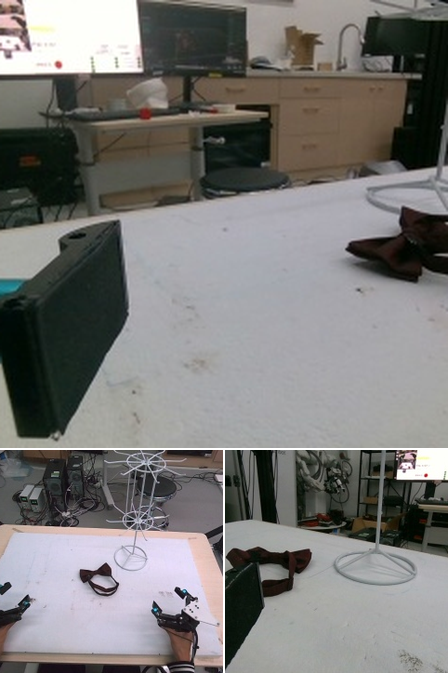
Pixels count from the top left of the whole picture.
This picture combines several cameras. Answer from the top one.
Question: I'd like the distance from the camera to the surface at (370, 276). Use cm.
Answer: about 29.0 cm

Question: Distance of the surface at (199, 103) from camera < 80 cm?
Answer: no

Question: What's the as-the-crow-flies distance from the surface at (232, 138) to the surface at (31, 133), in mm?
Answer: about 1240 mm

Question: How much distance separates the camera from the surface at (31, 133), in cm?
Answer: about 232.7 cm

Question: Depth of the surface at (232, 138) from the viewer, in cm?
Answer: about 279.6 cm

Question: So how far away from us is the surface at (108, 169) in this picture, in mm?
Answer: about 1860 mm

